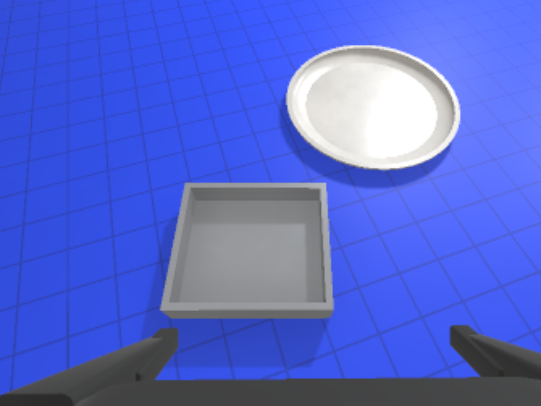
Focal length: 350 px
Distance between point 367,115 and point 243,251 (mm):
181
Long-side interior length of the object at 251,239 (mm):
102
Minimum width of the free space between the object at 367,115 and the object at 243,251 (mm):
35
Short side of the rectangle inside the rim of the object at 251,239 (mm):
87
